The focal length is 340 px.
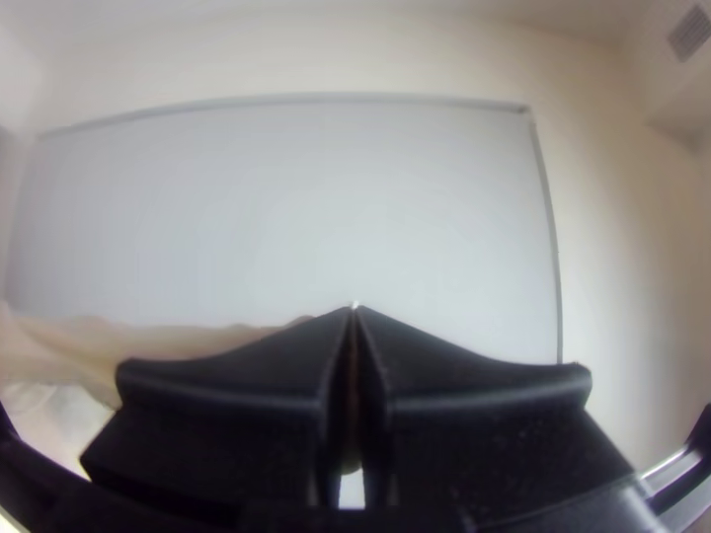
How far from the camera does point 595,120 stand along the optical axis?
0.880 m

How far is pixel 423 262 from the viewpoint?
79.2 cm

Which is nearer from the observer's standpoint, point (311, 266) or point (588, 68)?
point (311, 266)

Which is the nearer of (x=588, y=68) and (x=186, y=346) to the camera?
(x=186, y=346)

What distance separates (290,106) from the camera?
0.824 metres

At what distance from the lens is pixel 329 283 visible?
77.1 centimetres

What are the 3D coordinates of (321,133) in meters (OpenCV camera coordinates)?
(-0.088, -0.338, 0.819)

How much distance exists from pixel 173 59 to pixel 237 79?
0.275 metres

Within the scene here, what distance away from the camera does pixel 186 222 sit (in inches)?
30.35

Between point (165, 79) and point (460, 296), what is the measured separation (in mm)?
1060

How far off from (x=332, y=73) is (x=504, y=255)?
68.1cm

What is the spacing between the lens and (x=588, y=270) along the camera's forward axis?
2.671 ft

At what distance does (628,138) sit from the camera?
0.883m

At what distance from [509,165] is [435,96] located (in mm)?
282

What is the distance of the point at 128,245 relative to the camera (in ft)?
2.473

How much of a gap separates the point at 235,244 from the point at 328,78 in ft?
1.700

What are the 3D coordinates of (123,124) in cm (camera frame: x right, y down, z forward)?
(-71.7, -41.1, 79.5)

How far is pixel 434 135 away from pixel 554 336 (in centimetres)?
63.2

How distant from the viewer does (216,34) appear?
32.95 inches

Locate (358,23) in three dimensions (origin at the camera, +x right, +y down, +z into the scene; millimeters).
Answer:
(11, -759, 866)

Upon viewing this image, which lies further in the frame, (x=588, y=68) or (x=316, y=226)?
(x=588, y=68)
